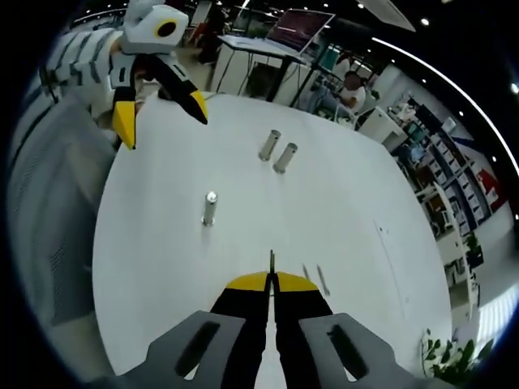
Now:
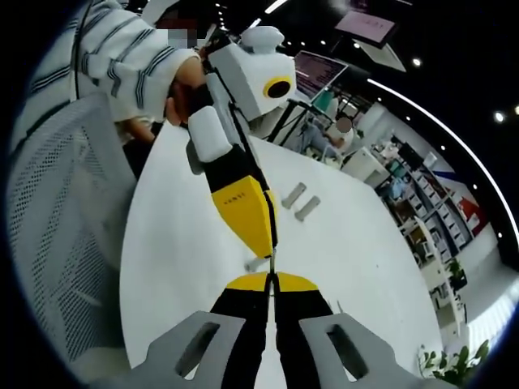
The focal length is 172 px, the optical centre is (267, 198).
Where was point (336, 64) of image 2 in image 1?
[322, 16]
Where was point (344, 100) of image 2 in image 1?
[356, 62]
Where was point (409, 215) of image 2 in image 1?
[429, 181]
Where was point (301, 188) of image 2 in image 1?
[274, 136]
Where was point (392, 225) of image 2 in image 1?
[406, 187]
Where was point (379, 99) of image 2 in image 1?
[393, 60]
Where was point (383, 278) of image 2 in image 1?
[387, 244]
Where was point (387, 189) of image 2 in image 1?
[405, 151]
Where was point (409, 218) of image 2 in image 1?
[428, 184]
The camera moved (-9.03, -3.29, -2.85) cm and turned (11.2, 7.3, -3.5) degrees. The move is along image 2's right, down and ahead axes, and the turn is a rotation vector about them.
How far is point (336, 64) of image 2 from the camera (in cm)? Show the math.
Same point in image 1: (322, 16)
Lens distortion: too large to triangulate
Depth ≈ 49.7 cm
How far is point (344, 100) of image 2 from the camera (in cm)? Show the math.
Same point in image 1: (356, 62)
Lens distortion: too large to triangulate
Depth ≈ 471.4 cm
